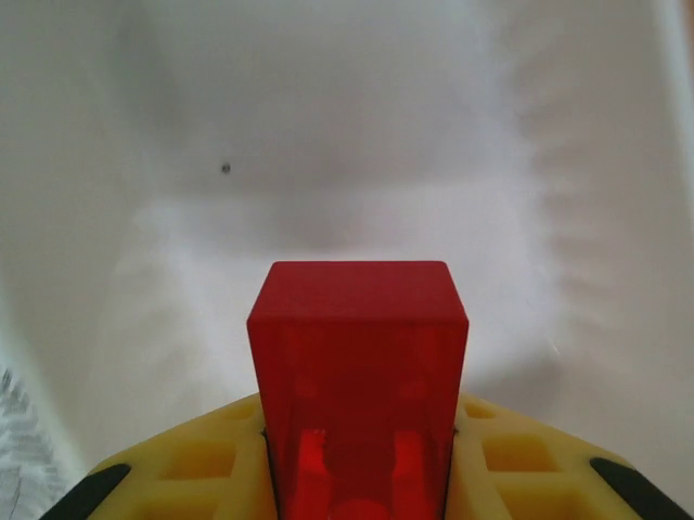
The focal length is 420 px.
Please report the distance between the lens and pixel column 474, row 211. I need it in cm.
Around 15.8 cm
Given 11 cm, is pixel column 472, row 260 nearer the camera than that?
No
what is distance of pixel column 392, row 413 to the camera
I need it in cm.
Around 6.5 cm
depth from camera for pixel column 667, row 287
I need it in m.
Around 0.113 m
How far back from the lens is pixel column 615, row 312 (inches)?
Around 5.3 in
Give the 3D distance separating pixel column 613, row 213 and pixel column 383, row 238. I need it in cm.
Around 7.4 cm
